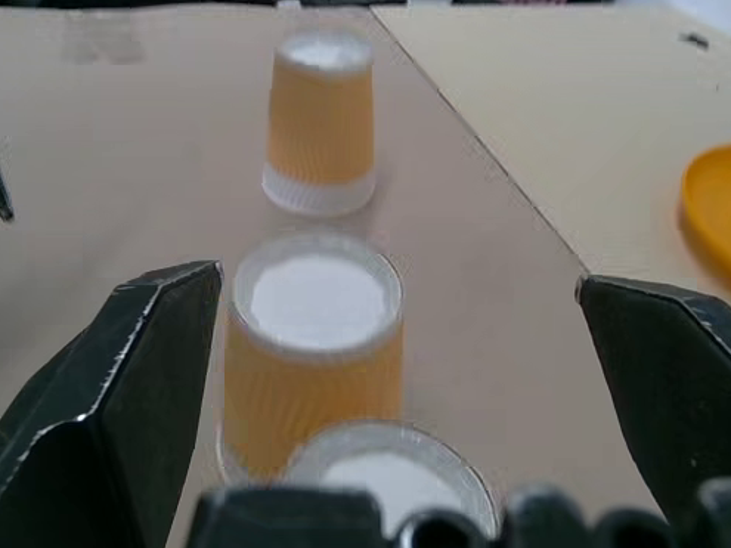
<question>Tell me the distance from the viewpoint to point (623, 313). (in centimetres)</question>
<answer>Roughly 8.9 cm.</answer>
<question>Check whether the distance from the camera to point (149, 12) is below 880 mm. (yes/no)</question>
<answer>Yes.</answer>
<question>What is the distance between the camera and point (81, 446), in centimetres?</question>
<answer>Roughly 5.9 cm.</answer>
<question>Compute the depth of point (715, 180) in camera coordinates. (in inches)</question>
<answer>Roughly 16.3 in.</answer>
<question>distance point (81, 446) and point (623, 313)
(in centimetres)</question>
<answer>Roughly 7.5 cm.</answer>
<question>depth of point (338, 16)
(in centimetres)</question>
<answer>Roughly 63.1 cm.</answer>
